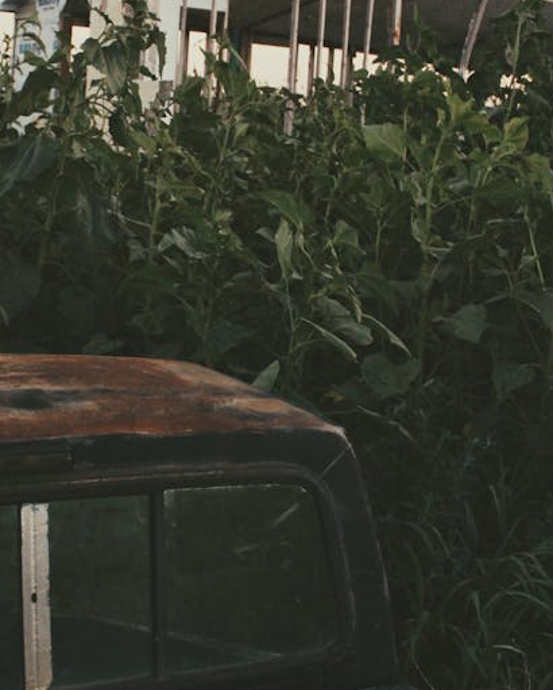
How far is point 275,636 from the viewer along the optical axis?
7.44 ft

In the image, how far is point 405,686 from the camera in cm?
240

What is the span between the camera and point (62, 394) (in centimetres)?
224

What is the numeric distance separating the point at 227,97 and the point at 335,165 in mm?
550

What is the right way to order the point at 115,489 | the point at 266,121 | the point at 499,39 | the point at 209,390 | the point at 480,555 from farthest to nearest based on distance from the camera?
the point at 499,39
the point at 266,121
the point at 480,555
the point at 209,390
the point at 115,489

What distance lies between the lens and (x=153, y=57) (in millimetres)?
8839

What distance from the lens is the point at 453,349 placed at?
12.9 ft

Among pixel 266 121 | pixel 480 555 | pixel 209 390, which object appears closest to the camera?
pixel 209 390

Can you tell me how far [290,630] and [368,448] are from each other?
1.45m

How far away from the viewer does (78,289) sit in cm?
378

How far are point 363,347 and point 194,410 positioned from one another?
1927 mm

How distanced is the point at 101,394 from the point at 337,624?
2.09 ft

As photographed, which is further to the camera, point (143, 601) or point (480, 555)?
point (480, 555)

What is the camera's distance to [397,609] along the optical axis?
3591mm

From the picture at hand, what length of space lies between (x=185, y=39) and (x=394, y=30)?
1767mm

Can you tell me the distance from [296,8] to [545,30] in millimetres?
4116

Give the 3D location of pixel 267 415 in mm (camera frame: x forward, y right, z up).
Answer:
(2280, -17, -135)

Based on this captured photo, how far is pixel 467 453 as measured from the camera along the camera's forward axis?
3542 millimetres

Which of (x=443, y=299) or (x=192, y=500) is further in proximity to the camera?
(x=443, y=299)

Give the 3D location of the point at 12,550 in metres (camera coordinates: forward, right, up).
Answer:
(2.01, -0.45, -0.35)

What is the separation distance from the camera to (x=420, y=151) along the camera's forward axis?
153 inches

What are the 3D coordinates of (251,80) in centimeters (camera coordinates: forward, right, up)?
(424, -9, 95)

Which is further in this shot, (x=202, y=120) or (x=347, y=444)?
(x=202, y=120)
